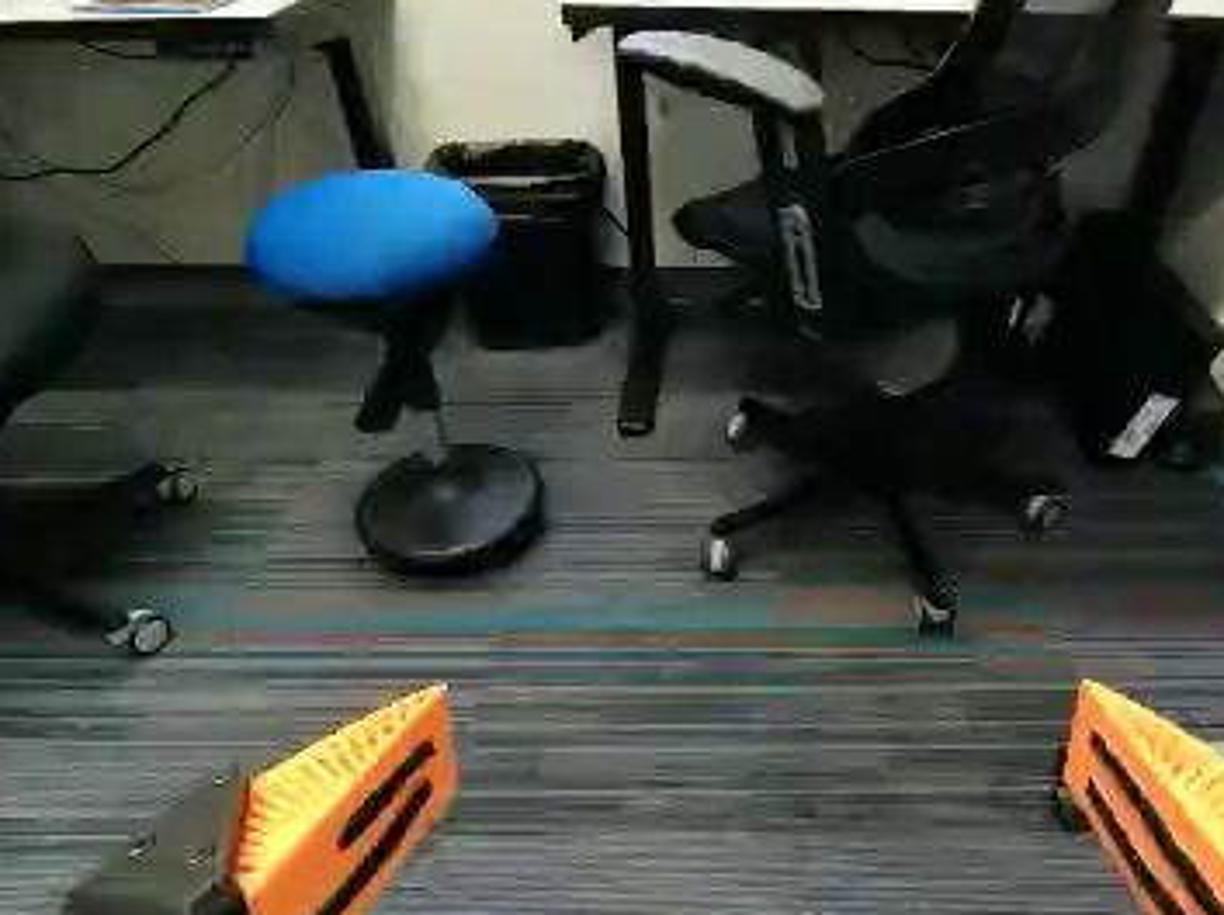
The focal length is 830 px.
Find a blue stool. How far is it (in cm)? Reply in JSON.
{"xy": [369, 244], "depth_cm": 103.3}
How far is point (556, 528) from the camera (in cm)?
151.4
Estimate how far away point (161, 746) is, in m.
1.152
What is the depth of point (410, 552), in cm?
135.7
